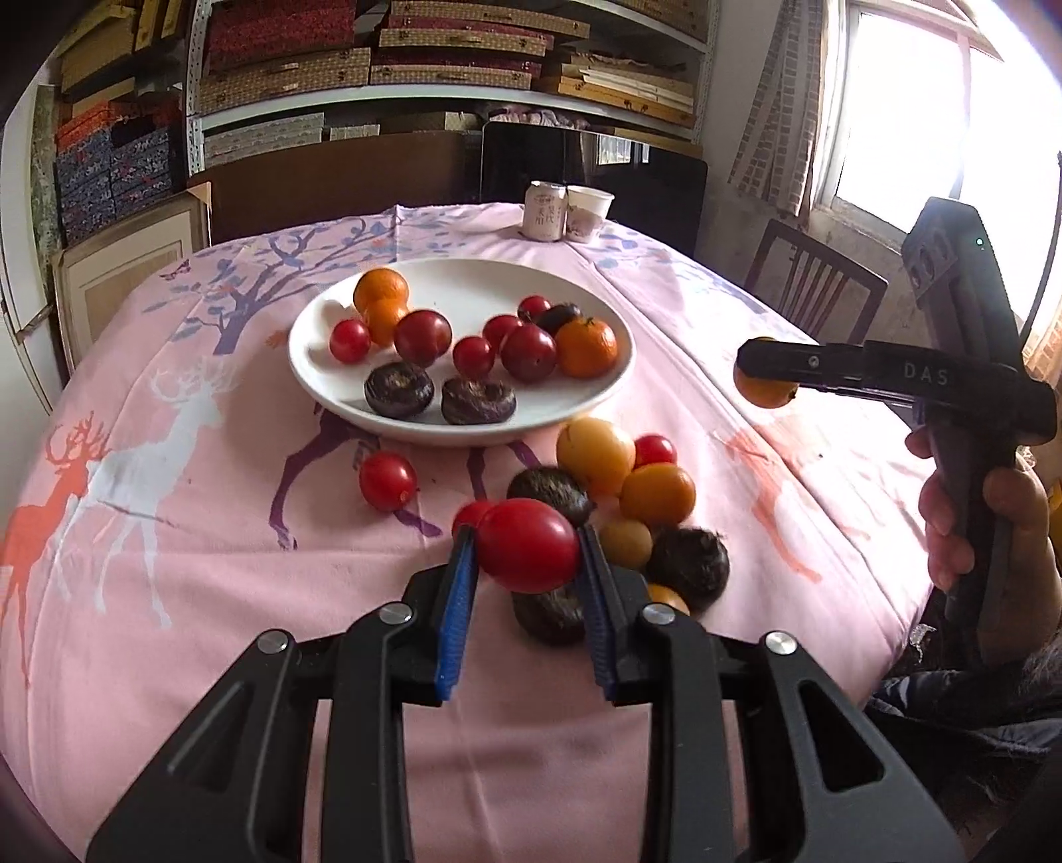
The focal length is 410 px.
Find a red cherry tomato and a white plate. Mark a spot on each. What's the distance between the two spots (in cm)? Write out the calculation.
Red cherry tomato: at (525, 544), depth ≈ 10.7 cm
White plate: at (470, 292), depth ≈ 37.8 cm
Offset in the image plane ≈ 17.7 cm
Depth offset = 37.8 − 10.7 = 27.1 cm
Total distance = √(offset in the image plane² + depth offset²) = √(17.7² + 27.1²) = 32.4 cm
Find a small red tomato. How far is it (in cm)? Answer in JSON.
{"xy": [385, 477], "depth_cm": 19.0}
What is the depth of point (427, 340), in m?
0.267
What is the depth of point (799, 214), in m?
1.083
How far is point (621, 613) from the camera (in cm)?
7.8
